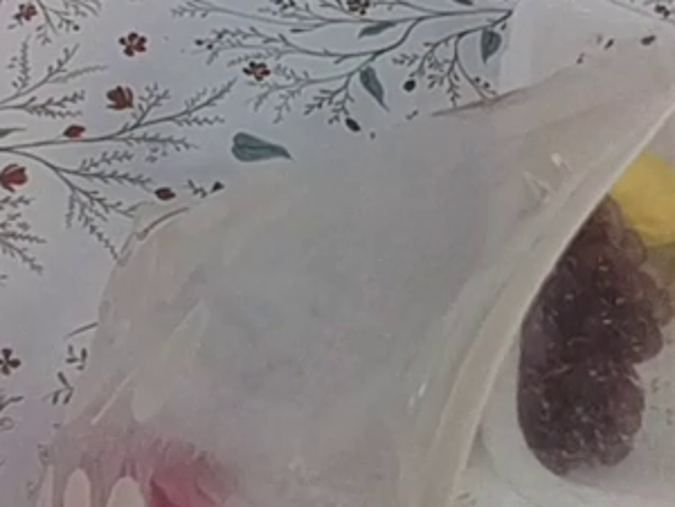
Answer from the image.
**Question:** Can you estimate how far point 10,422 is from point 475,77? Answer in mm. Number only.
**Answer:** 333

**Question:** Tell me the distance from the viewpoint to point 59,86. Answer in mm. Number only.
**Answer:** 396

**Question:** Out of point 390,23 and point 138,352, which is closer in?
**Answer:** point 138,352

**Question:** Say the depth of point 10,422. Answer in mm. Number only.
**Answer:** 316

**Question:** Checking: how far is point 313,70 from my camera right now? Answer in mm. Number only.
**Answer:** 440

**Question:** Tell me the distance between point 390,23 and point 138,352. Answer in mm. Number only.
**Answer:** 263

**Question:** Could you tell me how far apart point 313,70 and point 59,86 really are? Answer in mm. Number only.
**Answer:** 147

